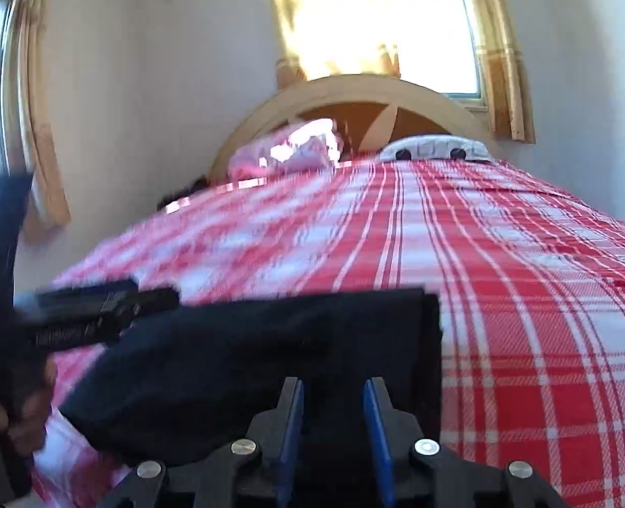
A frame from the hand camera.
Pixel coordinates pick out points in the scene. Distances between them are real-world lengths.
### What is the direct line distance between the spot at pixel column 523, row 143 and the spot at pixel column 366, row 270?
187.7 centimeters

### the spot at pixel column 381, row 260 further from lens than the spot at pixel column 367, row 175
No

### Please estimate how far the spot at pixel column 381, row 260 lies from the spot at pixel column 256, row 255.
22.7 centimeters

